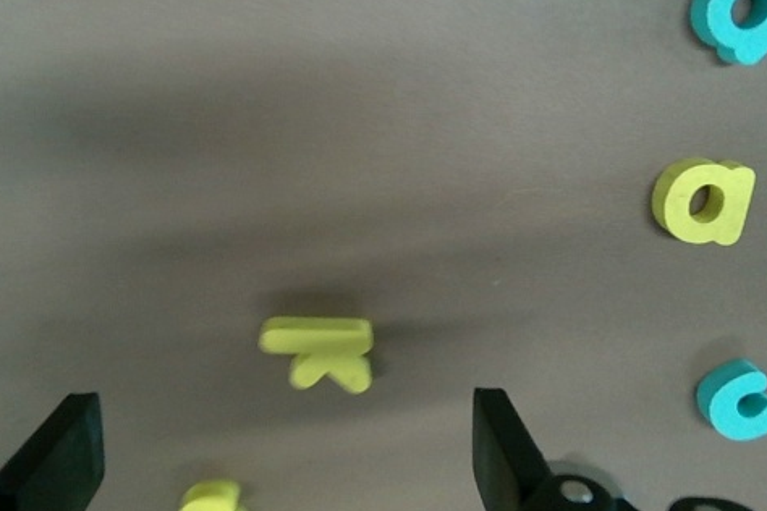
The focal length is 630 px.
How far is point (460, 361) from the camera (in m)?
0.201
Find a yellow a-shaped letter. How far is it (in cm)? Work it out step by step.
Position in the image: (703, 202)
Endpoints: (651, 192), (748, 210)
Span in the image = √((748 − 651)² + (210 − 192)²) = 99 px
Real span ≈ 2.8 cm
Distance from the camera = focal length × real span ÷ span in the image = 630 × 2.8 ÷ 99 = 17.8 cm
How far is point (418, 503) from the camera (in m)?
0.215
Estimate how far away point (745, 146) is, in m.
0.183
